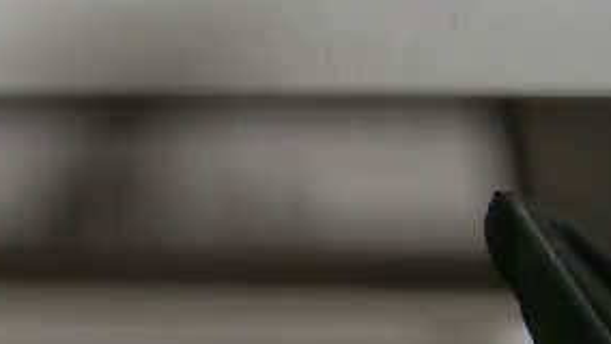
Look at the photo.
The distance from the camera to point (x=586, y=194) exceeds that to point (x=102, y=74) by 13.0cm.
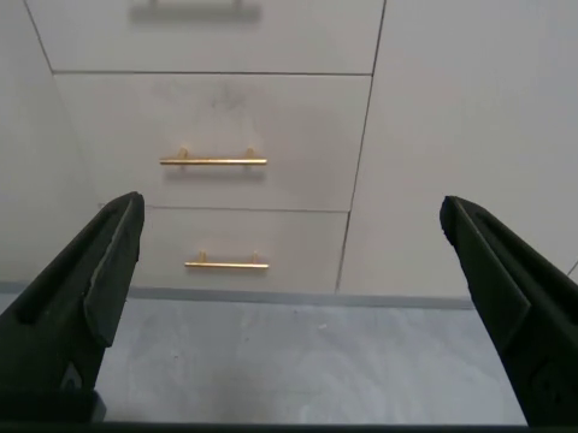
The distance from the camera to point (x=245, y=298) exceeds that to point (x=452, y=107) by 33.0cm.
